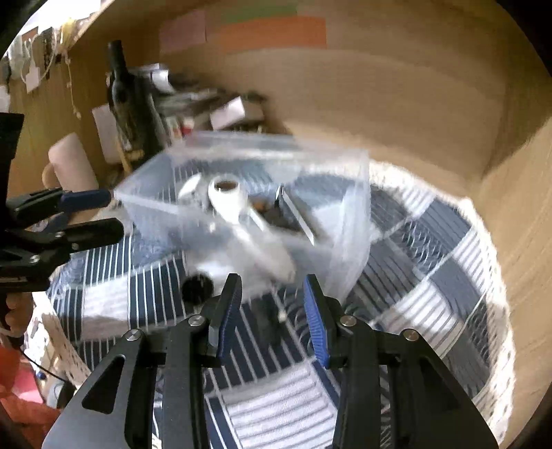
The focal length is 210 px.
### Looking at this photo, what's the depth of the point at x=91, y=238?
A. 10.1 centimetres
B. 7.0 centimetres
A. 10.1 centimetres

### Need depth of the point at x=336, y=201 from the camera.
A. 109.3 centimetres
B. 13.6 centimetres
C. 54.5 centimetres
D. 27.2 centimetres
D. 27.2 centimetres

### Find the depth of the point at x=439, y=199.
A. 23.7 centimetres
B. 37.8 centimetres
A. 23.7 centimetres

### Camera-to-point at x=320, y=92 range?
A. 55.3 centimetres
B. 29.6 centimetres
B. 29.6 centimetres

### If you measured from the camera, would the point at x=239, y=226 or the point at x=203, y=342 be closer?
A. the point at x=203, y=342
B. the point at x=239, y=226
A. the point at x=203, y=342

